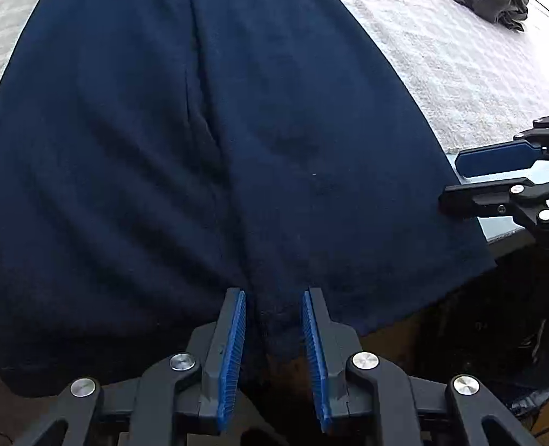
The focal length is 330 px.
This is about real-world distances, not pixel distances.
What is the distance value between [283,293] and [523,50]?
0.57 m

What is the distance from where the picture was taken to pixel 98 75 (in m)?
0.15

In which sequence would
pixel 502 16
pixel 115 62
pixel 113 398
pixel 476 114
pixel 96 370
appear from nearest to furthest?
pixel 113 398 < pixel 96 370 < pixel 115 62 < pixel 476 114 < pixel 502 16

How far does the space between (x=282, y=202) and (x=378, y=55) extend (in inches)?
5.70

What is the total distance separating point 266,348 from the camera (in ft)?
0.41

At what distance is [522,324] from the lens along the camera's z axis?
1.554 ft

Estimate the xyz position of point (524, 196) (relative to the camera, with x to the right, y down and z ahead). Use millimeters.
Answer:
(116, -11, 122)

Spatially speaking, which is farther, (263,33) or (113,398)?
(263,33)

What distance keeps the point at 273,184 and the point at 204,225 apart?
0.04m

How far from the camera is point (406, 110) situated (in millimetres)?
189

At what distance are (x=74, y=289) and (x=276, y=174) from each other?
100 millimetres

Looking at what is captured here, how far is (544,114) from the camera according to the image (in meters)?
0.29

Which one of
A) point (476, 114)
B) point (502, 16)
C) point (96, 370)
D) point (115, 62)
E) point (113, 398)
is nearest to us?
point (113, 398)

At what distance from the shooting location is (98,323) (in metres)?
0.11

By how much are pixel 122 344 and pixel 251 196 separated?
0.08 meters

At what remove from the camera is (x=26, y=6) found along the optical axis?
18.2 cm

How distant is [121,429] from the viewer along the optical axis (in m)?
0.06

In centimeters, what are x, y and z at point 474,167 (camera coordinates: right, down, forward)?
(12.6, -3.4, 18.2)

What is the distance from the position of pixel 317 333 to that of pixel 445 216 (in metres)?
0.11

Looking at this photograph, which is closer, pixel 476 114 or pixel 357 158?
pixel 357 158

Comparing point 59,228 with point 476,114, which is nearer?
point 59,228

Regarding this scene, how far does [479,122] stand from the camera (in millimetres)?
232

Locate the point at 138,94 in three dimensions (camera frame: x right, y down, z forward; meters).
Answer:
(-0.069, -0.065, 0.150)
